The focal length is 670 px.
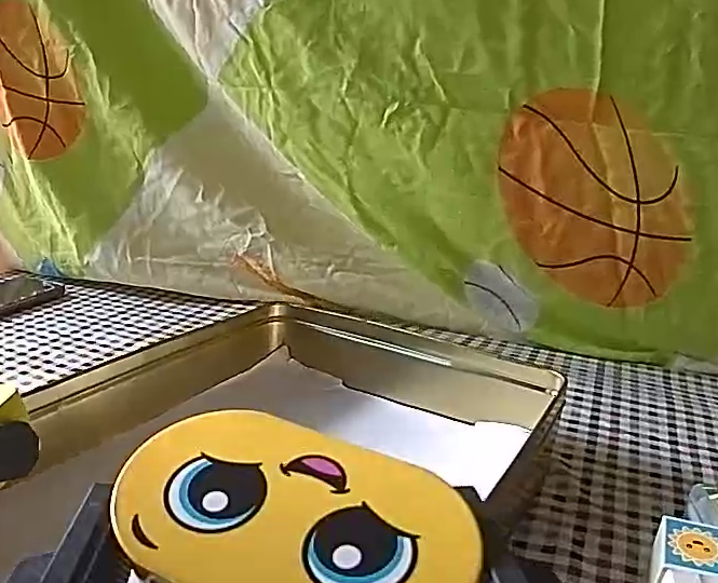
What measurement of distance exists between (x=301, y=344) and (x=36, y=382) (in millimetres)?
179

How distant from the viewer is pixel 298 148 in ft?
1.727

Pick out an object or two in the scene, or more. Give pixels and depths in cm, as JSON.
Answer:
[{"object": "yellow oval cartoon-face toy", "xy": [298, 560], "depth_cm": 9.0}]

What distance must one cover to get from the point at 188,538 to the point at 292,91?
0.457m

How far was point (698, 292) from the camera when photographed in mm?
457

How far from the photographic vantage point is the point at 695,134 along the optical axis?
428mm

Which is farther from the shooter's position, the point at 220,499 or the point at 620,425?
the point at 620,425

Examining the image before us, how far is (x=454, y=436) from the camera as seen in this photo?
36.4 cm

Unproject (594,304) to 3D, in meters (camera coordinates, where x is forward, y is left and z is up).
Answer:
(0.489, -0.182, -0.009)

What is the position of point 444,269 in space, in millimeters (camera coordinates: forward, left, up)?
(528, -68, 18)

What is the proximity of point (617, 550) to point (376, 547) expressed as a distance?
0.232 meters

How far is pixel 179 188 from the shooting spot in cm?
56.4

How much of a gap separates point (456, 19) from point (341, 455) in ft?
1.374

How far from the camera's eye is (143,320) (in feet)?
1.748

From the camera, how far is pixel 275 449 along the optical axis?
109 mm

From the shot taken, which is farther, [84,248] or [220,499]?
[84,248]

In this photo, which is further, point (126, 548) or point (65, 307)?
point (65, 307)

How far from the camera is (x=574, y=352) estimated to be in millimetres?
516
